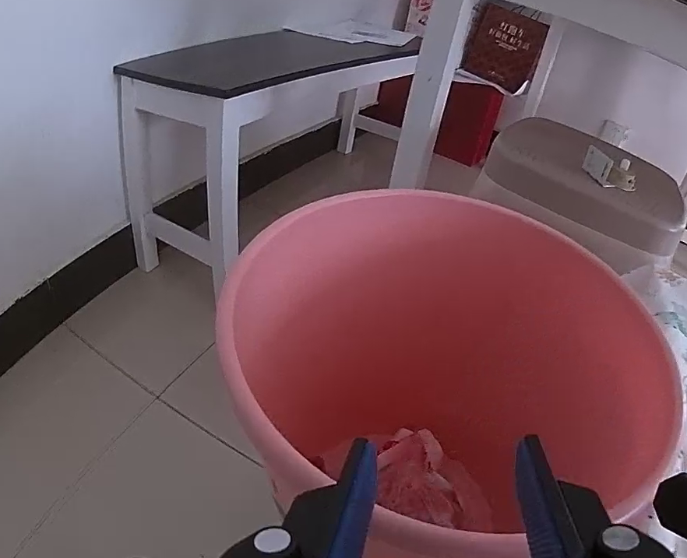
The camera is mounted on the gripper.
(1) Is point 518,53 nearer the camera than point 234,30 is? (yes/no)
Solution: No
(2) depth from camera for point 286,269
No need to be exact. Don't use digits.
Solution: Twenty-five centimetres
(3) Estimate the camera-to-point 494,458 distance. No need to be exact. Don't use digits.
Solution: Thirty-three centimetres
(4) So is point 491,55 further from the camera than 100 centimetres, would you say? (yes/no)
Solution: Yes
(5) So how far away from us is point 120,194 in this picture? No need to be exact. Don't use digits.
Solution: Ninety-two centimetres
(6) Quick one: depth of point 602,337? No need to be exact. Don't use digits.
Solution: Twenty-five centimetres
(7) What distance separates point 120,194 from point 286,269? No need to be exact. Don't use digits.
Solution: Eighty-two centimetres
